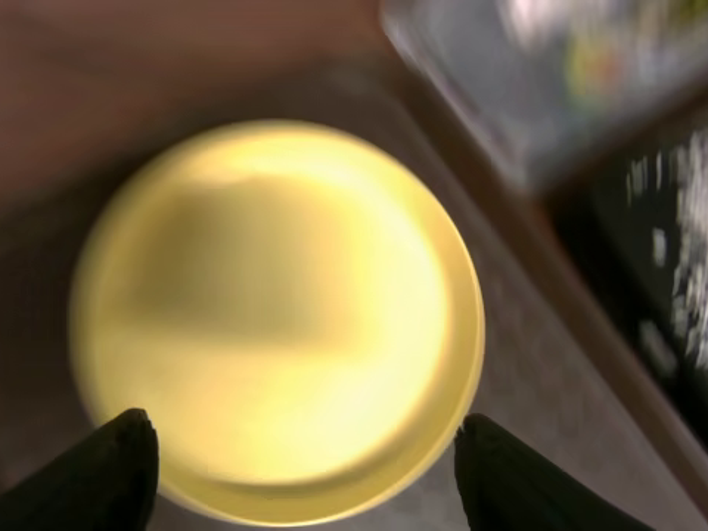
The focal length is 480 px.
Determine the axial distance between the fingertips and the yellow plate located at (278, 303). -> 138 millimetres
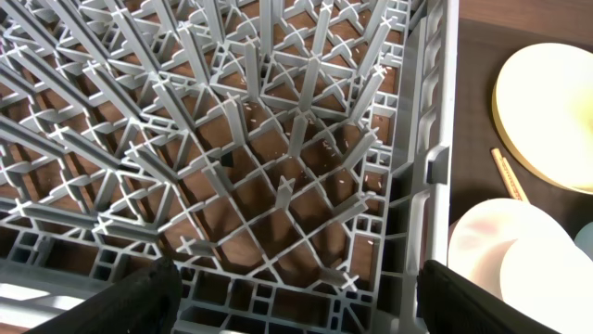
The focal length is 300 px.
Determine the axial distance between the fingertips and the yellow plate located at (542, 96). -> 284 millimetres
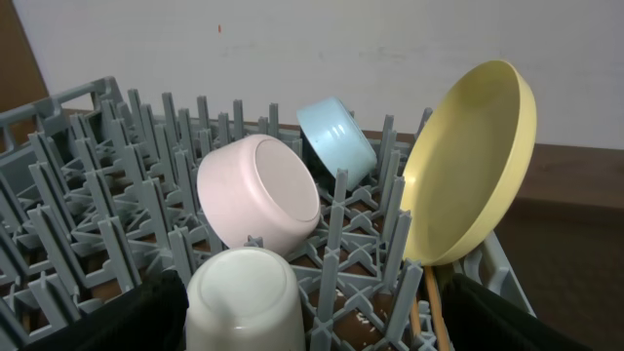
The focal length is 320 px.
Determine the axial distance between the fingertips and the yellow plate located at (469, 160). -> 188 millimetres
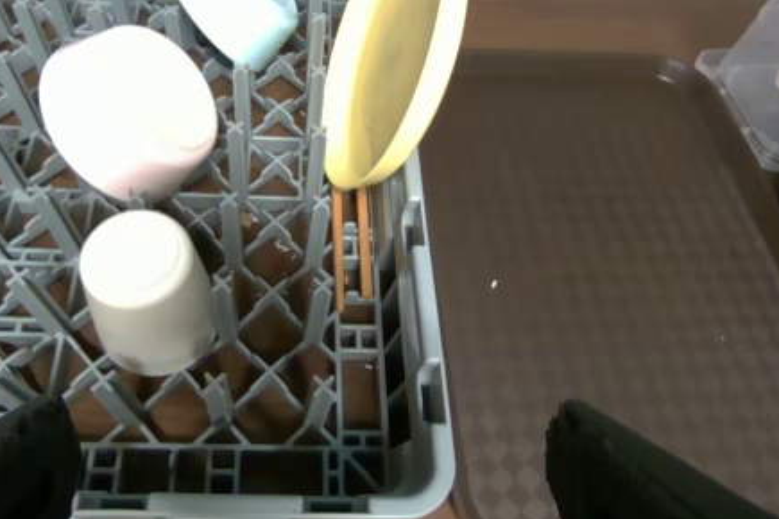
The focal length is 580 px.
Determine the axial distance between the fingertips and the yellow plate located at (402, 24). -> 350 millimetres
